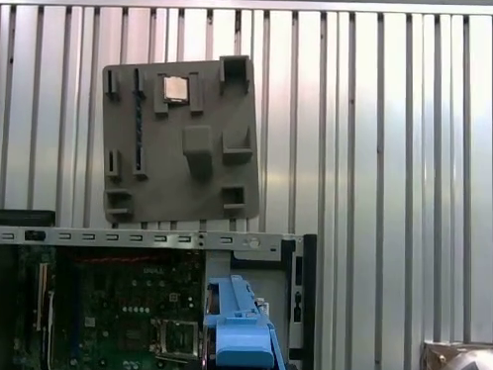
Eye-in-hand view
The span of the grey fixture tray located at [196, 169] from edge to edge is 20 cm.
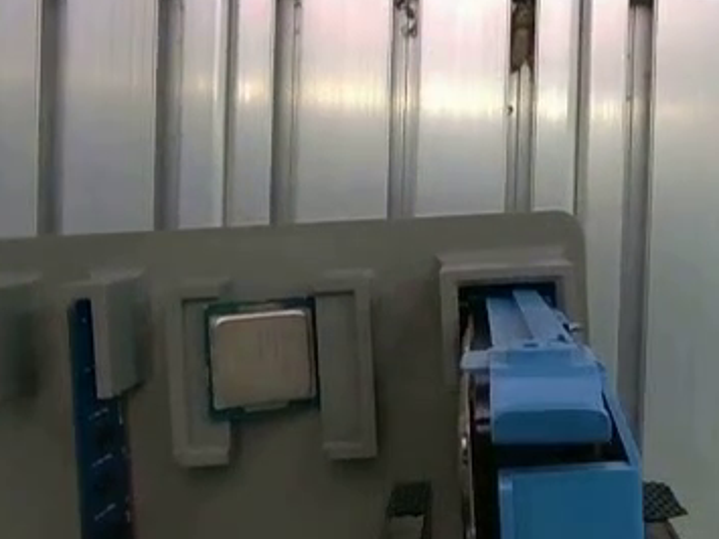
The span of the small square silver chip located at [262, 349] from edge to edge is 3 cm.
